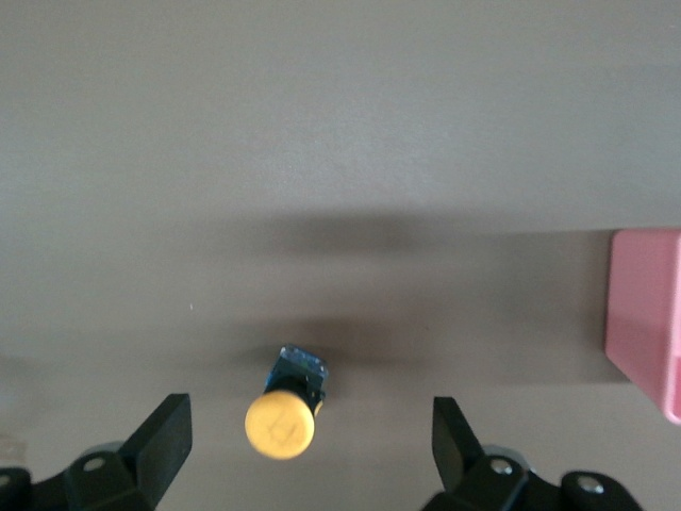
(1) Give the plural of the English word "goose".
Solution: Geese
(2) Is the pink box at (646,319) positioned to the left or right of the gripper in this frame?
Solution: Right.
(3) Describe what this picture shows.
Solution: A robot gripper's two black fingers are over a plain grey surface holding a small object with a round yellow top, with part of a pink container at the right edge.
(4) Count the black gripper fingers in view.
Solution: Two gripper fingers
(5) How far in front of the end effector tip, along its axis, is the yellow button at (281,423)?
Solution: 5.7 centimeters.
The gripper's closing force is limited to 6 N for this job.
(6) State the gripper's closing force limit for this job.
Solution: 6 N
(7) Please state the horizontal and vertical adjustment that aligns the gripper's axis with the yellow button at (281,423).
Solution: Left: 2.3 centimeters, down: 3.8 centimeters.
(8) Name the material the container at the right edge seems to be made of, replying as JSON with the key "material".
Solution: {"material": "plastic"}
